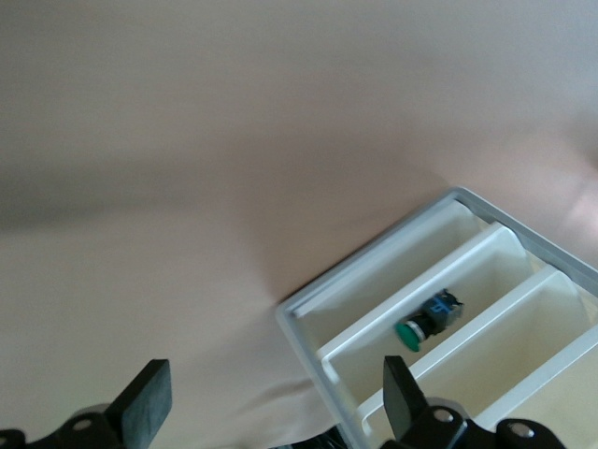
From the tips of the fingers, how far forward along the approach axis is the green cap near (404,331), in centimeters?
23.8 cm

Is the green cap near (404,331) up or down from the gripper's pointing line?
Down

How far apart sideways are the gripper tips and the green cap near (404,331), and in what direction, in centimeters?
Right: 12.5 cm

